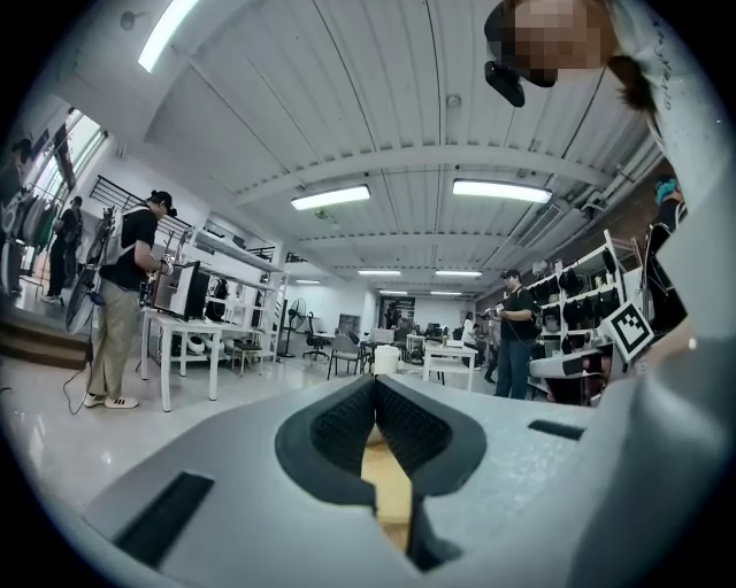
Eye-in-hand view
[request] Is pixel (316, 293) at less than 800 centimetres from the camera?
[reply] Yes.
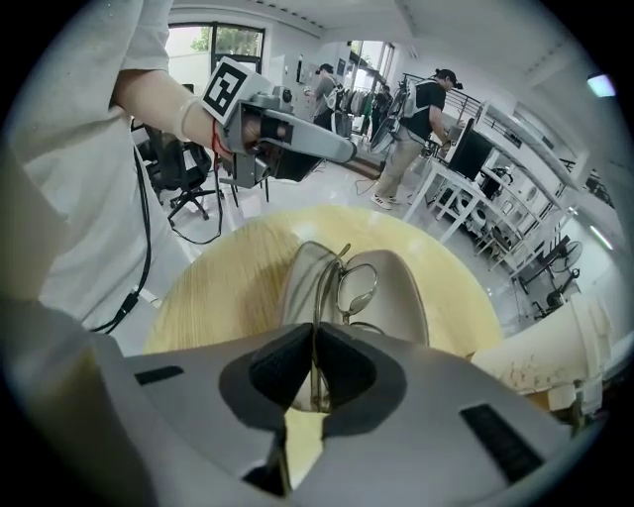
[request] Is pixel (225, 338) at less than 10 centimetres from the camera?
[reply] No.
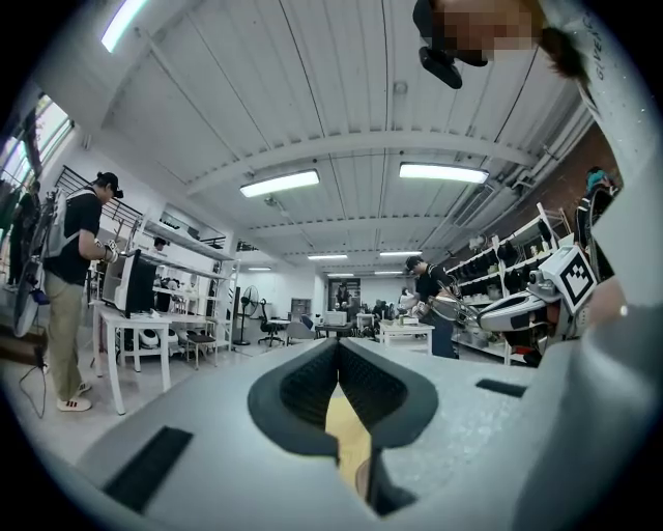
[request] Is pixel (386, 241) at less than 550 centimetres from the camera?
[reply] Yes.
